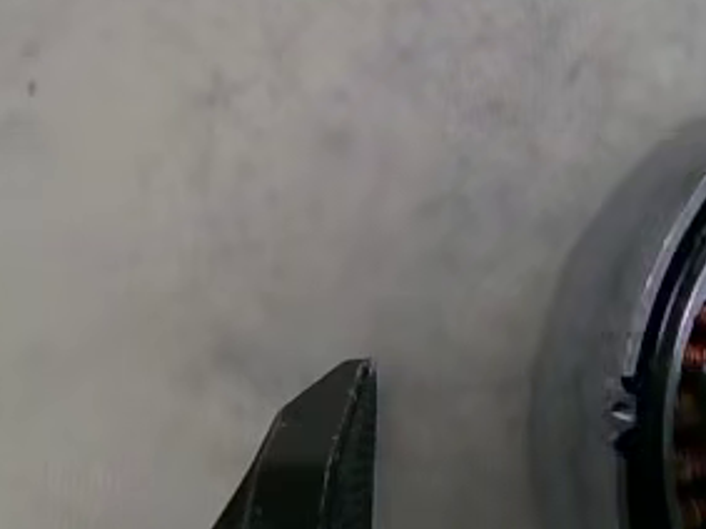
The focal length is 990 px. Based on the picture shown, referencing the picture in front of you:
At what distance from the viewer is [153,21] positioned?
110 millimetres

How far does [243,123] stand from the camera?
11.0 cm

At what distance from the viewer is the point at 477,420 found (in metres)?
0.11

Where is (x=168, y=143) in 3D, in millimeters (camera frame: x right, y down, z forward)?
(-20, -13, 109)

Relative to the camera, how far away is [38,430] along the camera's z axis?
104 mm

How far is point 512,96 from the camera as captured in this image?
118mm

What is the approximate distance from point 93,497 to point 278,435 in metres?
0.03

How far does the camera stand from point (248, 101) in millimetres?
111

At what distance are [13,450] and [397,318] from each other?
43 mm

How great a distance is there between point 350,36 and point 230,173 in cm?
2.2

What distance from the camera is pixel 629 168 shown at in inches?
4.75

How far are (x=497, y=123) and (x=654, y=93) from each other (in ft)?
0.07

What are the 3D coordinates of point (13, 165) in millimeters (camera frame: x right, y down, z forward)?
(-35, -10, 106)

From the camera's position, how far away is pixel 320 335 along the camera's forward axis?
11.0 centimetres

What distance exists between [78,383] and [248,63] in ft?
0.13

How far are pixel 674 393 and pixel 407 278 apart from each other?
0.106 ft

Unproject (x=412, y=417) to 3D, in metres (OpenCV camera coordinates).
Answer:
(0.007, 0.017, 0.110)

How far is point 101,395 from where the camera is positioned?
0.10 metres
